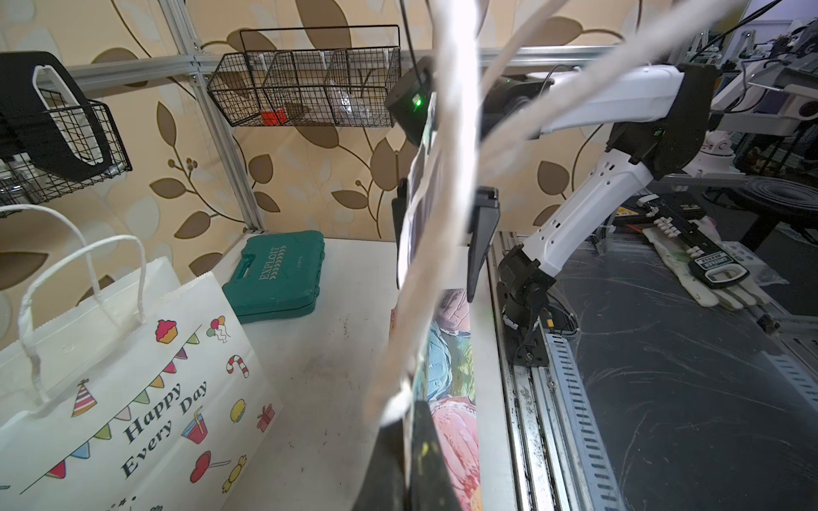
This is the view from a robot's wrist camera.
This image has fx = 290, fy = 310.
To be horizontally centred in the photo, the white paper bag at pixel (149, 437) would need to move right.
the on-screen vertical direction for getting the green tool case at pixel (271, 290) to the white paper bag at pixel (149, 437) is down
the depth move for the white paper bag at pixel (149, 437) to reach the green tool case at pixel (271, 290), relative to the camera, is farther
